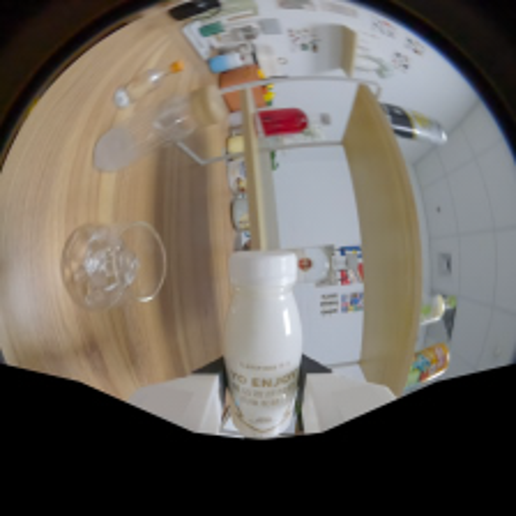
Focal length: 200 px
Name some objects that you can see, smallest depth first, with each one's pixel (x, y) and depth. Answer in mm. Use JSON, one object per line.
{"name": "red bottle", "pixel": [279, 120], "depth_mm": 201}
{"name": "wooden shelf", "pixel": [381, 183], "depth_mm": 217}

